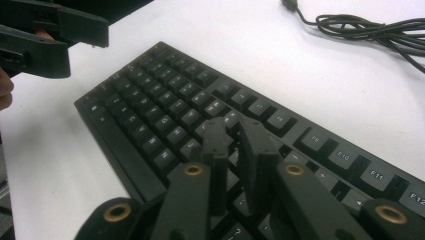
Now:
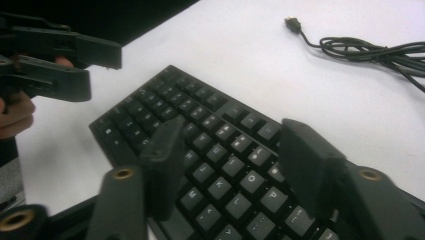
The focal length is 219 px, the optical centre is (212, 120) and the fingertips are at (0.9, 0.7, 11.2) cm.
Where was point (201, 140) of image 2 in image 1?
[190, 116]
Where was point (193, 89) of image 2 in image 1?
[184, 65]
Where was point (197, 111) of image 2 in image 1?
[187, 87]
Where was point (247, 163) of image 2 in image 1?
[236, 139]
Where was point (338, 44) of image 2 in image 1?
[334, 21]
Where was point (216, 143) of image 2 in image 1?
[204, 119]
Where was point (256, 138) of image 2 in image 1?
[246, 114]
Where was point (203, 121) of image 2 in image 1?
[193, 97]
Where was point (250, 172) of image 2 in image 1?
[237, 149]
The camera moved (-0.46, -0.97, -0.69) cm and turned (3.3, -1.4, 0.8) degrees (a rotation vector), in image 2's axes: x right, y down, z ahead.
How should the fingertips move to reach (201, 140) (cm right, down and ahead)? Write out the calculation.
In image 1: (190, 116)
Lens distortion: small
Without the rotation = (190, 116) rotated by (-3.3, 1.4, -0.8) degrees = (195, 129)
Parallax in y = 129 - 140 = -11 px
Pixels from centre = 129 - 120 = 9 px
Depth = (focal length · move down - pixels from centre · move ahead) / parallax = (219 · (-0.97) - 9 · (-0.69)) / (-11) = (-212.43 - (-6.21)) / (-11) = -206.22 / (-11) = 18.7 cm
Right of the camera = (x - centre x) · depth / focal length = (201 - 212) · 18.7 / 219 = -0.9 cm
Down from the camera = (y - centre y) · depth / focal length = (140 - 120) · 18.7 / 219 = 1.7 cm
From the fingertips = (right, down, depth) - fingertips = (-0.9, 1.7, 18.7) - (0.9, 0.7, 11.2) = (-1.8, 1.0, 7.5) cm
Would closing now pinch that exact spot? no
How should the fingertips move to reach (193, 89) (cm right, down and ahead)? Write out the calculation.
In image 1: (184, 65)
Lens distortion: small
Without the rotation = (184, 65) rotated by (-3.3, 1.4, -0.8) degrees = (189, 79)
Parallax in y = 79 - 89 = -10 px
Pixels from centre = 79 - 120 = -41 px
Depth = (focal length · move down - pixels from centre · move ahead) / parallax = (219 · (-0.97) - (-41) · (-0.69)) / (-10) = (-212.43 - 28.29) / (-10) = -240.72 / (-10) = 24.1 cm
Right of the camera = (x - centre x) · depth / focal length = (193 - 212) · 24.1 / 219 = -2.1 cm
Down from the camera = (y - centre y) · depth / focal length = (89 - 120) · 24.1 / 219 = -3.4 cm
From the fingertips = (right, down, depth) - fingertips = (-2.1, -3.4, 24.1) - (0.9, 0.7, 11.2) = (-3.0, -4.1, 12.9) cm
Would closing now pinch that exact spot? no
